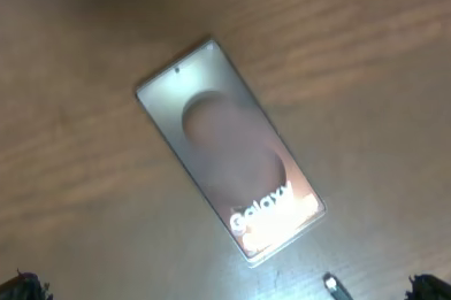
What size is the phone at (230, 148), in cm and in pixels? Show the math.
Physical size ≈ 17.0 cm
Endpoints: (172, 62), (292, 240)
Size in the image = sqrt((292 - 172)^2 + (240 - 62)^2) = 215 px
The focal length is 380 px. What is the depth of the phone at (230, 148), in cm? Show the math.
Depth = focal length * physical size / size in the image = 380 * 17.0 / 215 = 30.0 cm
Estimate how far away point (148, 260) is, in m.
0.30
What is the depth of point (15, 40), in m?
0.28
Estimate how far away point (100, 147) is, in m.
0.29
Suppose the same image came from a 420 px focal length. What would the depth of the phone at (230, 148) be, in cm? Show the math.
Depth = focal length * physical size / size in the image = 420 * 17.0 / 215 = 33.2 cm
